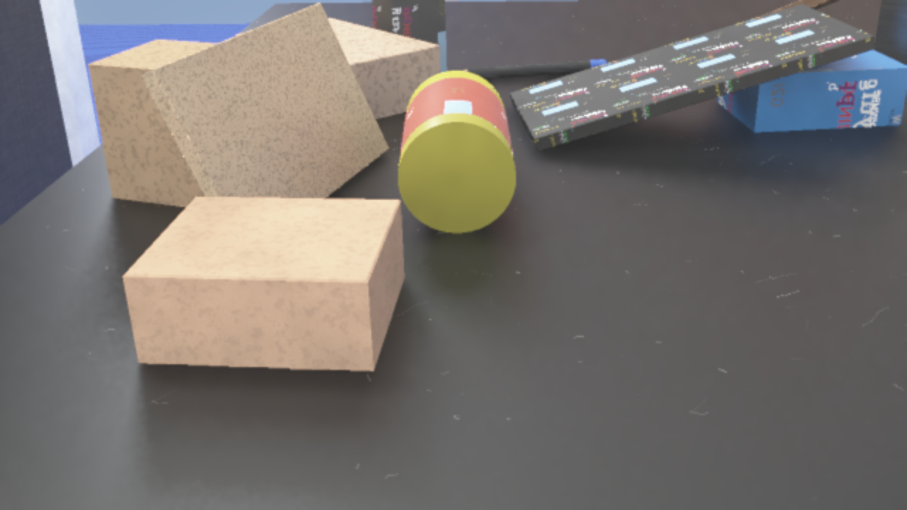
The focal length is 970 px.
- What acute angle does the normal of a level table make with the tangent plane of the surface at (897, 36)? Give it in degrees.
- about 0 degrees
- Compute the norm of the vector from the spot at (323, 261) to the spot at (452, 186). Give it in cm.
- about 12.4 cm
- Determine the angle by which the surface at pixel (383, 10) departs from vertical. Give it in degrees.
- about 0 degrees
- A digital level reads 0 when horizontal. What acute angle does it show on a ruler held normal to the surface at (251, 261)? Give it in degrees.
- about 90 degrees
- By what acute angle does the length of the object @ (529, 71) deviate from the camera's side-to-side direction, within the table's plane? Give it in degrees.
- about 10 degrees
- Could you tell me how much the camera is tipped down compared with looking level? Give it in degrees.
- about 25 degrees
